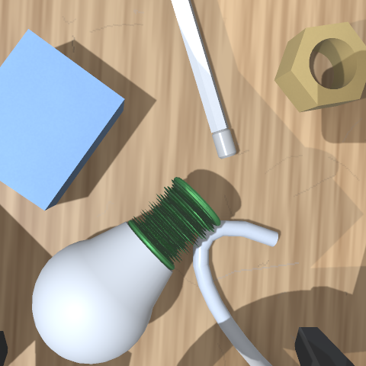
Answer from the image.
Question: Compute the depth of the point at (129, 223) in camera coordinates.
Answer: 142 millimeters.

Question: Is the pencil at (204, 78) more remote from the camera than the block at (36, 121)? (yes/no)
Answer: Yes.

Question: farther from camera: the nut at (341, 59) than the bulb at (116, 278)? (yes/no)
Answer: Yes.

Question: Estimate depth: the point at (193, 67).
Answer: 165 millimeters.

